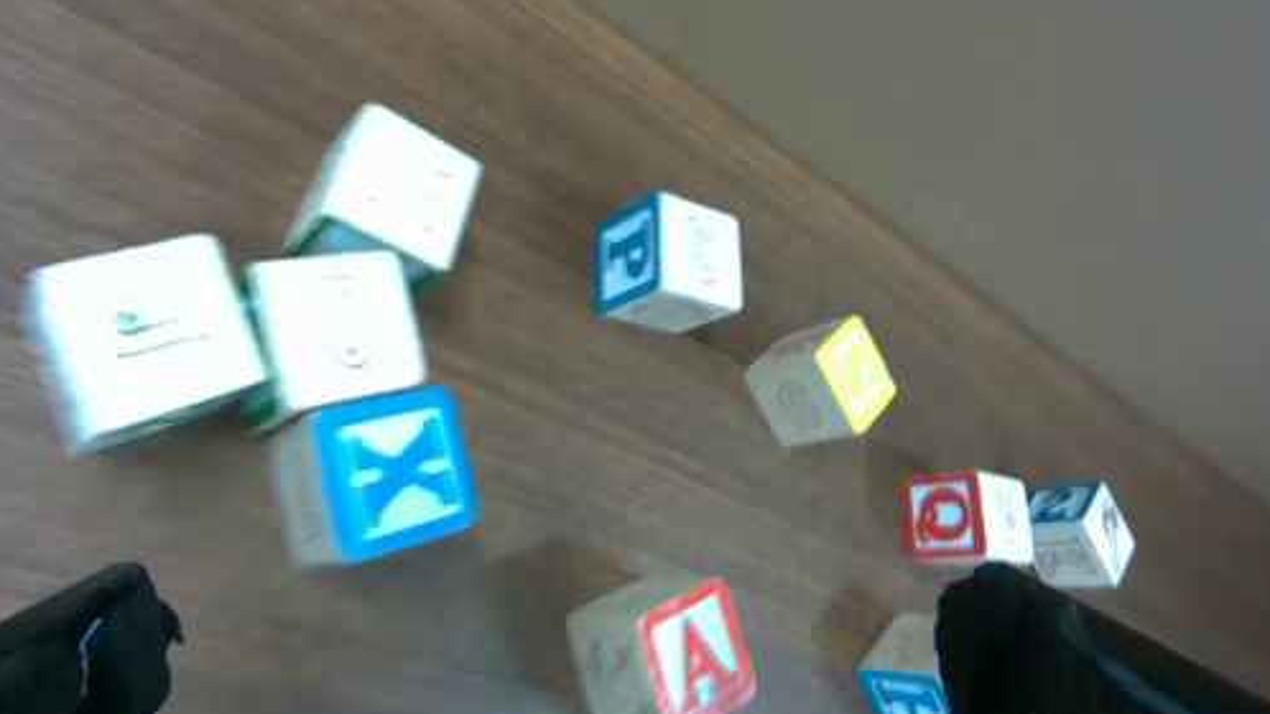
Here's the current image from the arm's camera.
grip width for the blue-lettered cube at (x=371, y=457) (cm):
4.1
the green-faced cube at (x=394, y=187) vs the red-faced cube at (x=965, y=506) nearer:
green-faced cube
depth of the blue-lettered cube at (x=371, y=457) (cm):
16.2
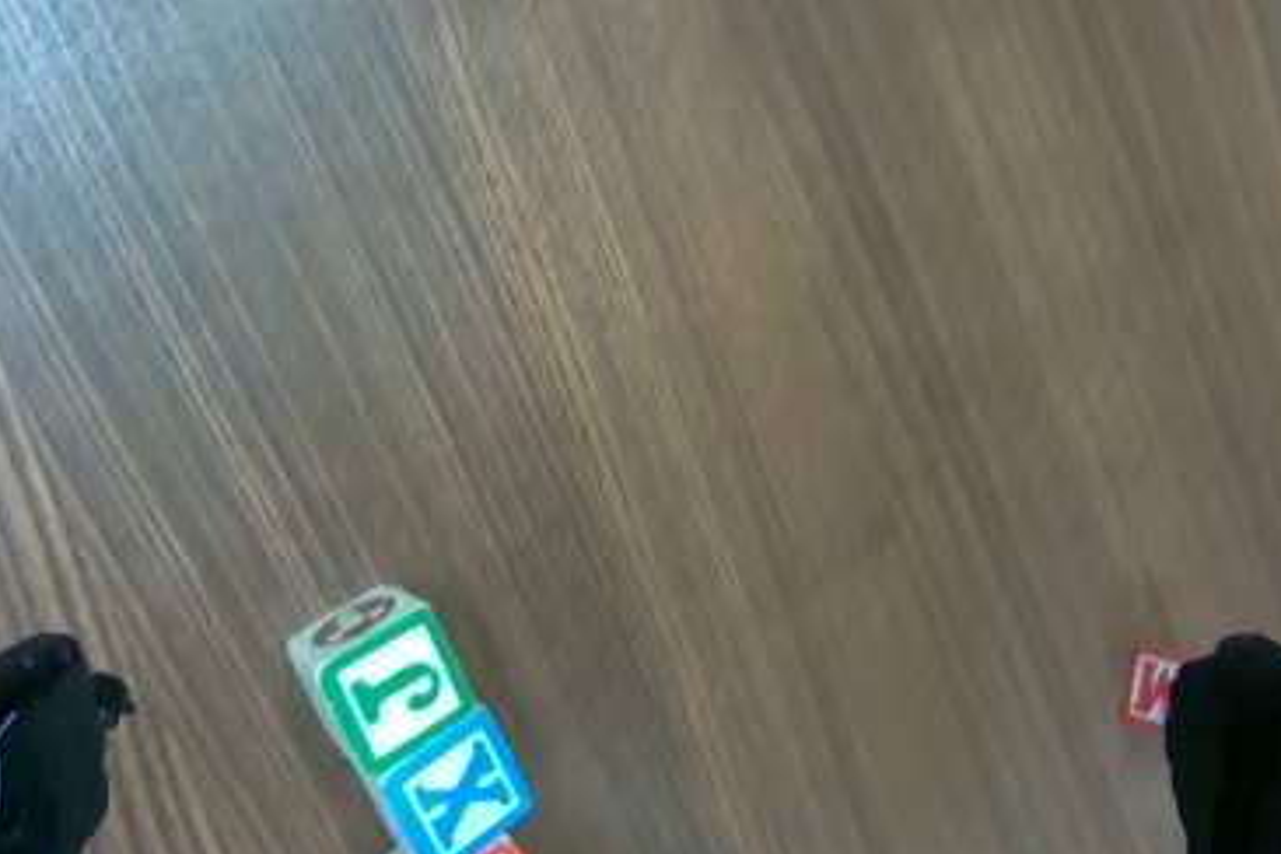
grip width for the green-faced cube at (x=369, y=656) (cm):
3.2
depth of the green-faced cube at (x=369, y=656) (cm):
25.7
